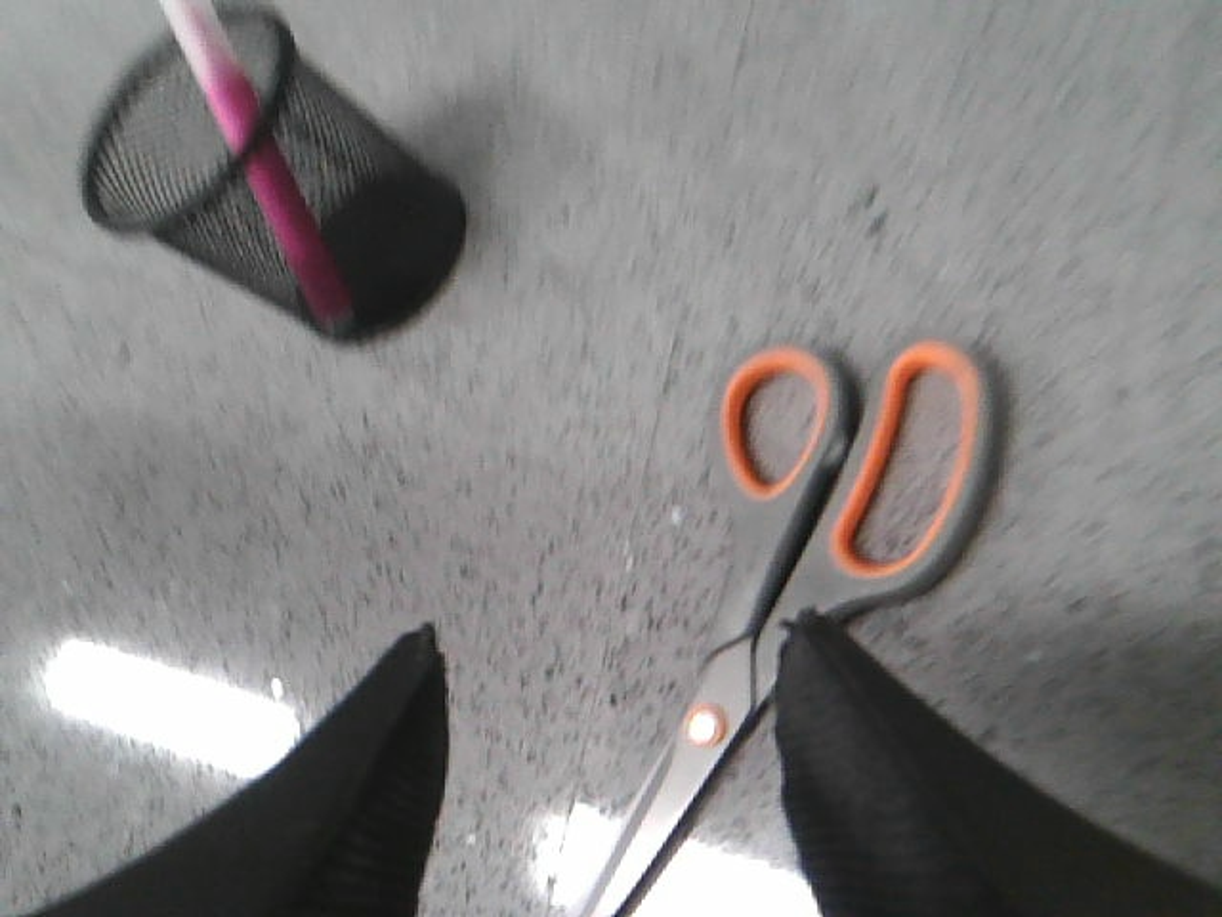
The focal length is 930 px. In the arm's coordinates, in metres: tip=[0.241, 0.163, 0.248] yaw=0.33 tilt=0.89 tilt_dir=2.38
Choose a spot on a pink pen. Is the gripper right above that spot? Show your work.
Pink pen: pixel (243, 100)
Going straight down, the gripper lands at: (905, 755)
Gap right in the image ≈ -0.147 m
Gap up in the image ≈ 0.195 m
Image right, in the arm's axes = (cos(yaw), sin(yaw)) = (cos(0.33), sin(0.33)) = (0.946, 0.324)
Image up, in the arm's axes = (-sin(yaw), cos(yaw)) = (-0.324, 0.946)
Move = gap right × image right + gap up × image up = -0.147 × (0.946, 0.324) + 0.195 × (-0.324, 0.946) = (-0.202, 0.137) m
Goal = tip + move = (0.241, 0.163) + (-0.202, 0.137) = (0.039, 0.300) m
Distance to move = √((-0.202)² + 0.137²) = 0.244 m
Lined up (within 0.02 m)? 0.244 ≥ 0.02, so no
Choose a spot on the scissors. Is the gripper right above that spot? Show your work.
Scissors: pixel (795, 562)
Going straight down, the gripper lands at: (905, 755)
Gap right in the image ≈ -0.019 m
Gap up in the image ≈ 0.049 m
Image right, in the arm's axes = (cos(yaw), sin(yaw)) = (cos(0.33), sin(0.33)) = (0.946, 0.324)
Image up, in the arm's axes = (-sin(yaw), cos(yaw)) = (-0.324, 0.946)
Move = gap right × image right + gap up × image up = -0.019 × (0.946, 0.324) + 0.049 × (-0.324, 0.946) = (-0.034, 0.040) m
Goal = tip + move = (0.241, 0.163) + (-0.034, 0.040) = (0.207, 0.203) m
Distance to move = √((-0.034)² + 0.040²) = 0.052 m
Lined up (within 0.02 m)? 0.052 ≥ 0.02, so no
